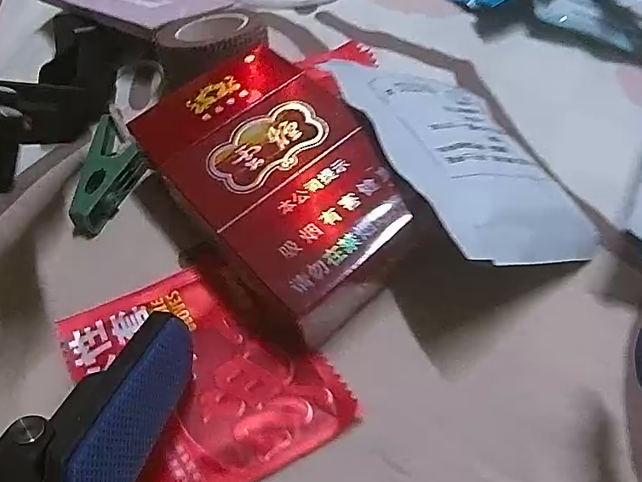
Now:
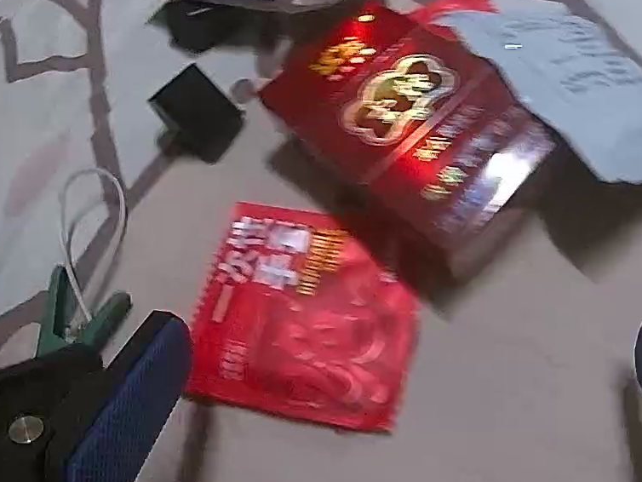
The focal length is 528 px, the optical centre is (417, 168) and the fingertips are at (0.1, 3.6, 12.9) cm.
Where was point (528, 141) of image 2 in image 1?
[391, 205]
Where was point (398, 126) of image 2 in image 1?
[262, 175]
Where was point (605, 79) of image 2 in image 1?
[482, 153]
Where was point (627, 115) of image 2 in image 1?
[500, 192]
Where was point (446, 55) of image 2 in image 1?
[322, 106]
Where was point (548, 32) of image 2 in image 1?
[432, 97]
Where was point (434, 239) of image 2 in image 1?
[285, 299]
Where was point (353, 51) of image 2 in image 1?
[229, 92]
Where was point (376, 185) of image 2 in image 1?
[231, 234]
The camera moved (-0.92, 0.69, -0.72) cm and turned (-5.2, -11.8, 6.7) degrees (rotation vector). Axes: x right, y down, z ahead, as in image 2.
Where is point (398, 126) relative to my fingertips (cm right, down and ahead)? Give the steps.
Same point in image 1: (262, 175)
Lens distortion: too large to triangulate
Depth by eye: about 14.8 cm
Right of the camera = (x - centre x) * depth / focal length = (398 - 417) * 14.8 / 528 = -0.5 cm
Down from the camera = (y - centre y) * depth / focal length = (126 - 168) * 14.8 / 528 = -1.2 cm
Offset = (right, down, depth) - fingertips = (-0.5, -1.2, 14.8) - (0.1, 3.6, 12.9) = (-0.6, -4.8, 1.9) cm
Is that point where the fingertips would close? no
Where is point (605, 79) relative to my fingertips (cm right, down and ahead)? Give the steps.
Same point in image 1: (482, 153)
Lens distortion: too large to triangulate
Depth by eye: about 14.7 cm
Right of the camera: about 5.6 cm
Down from the camera: about -2.6 cm
Offset = (right, down, depth) - fingertips = (5.6, -2.6, 14.7) - (0.1, 3.6, 12.9) = (5.5, -6.2, 1.8) cm
Is that point where the fingertips would close? no
